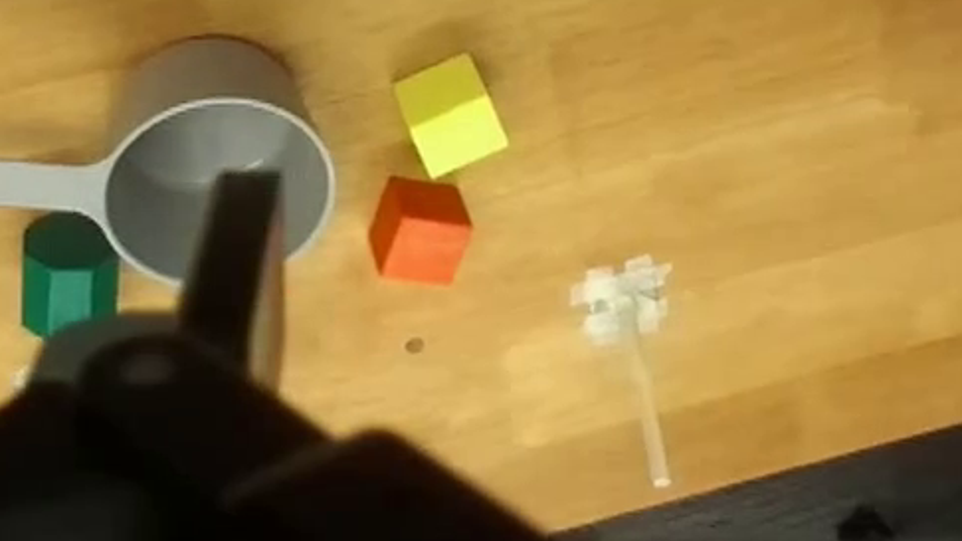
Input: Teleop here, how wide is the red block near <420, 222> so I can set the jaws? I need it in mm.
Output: 39 mm
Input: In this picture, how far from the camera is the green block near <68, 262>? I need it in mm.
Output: 561 mm
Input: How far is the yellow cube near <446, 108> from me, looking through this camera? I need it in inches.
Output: 22 in
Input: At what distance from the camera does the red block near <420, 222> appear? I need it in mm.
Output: 590 mm
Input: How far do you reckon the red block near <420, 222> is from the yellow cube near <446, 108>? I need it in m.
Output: 0.05 m
